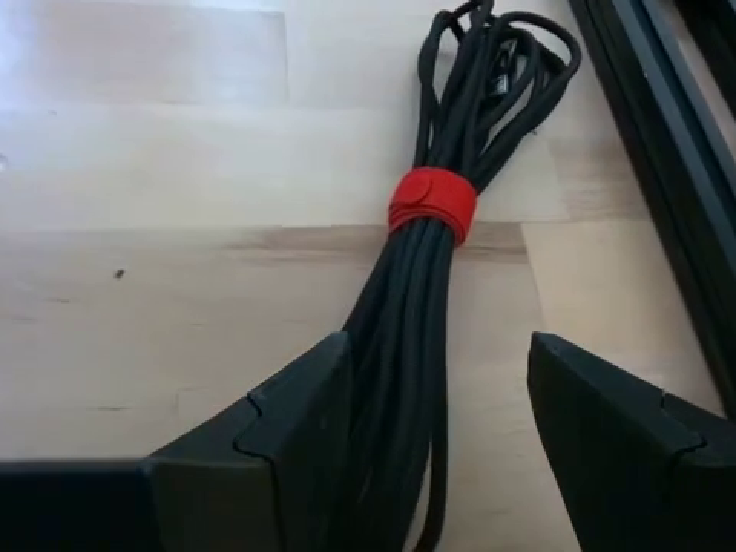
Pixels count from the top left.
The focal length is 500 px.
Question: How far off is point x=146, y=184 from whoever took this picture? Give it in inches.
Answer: 5.7 inches

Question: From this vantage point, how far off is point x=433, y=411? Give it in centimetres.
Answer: 11.4 centimetres

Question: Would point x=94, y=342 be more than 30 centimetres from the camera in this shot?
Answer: no

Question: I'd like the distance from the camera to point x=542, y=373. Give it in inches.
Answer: 3.8 inches

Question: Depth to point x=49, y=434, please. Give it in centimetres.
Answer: 11.5 centimetres

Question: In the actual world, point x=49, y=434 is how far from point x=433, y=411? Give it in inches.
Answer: 3.4 inches

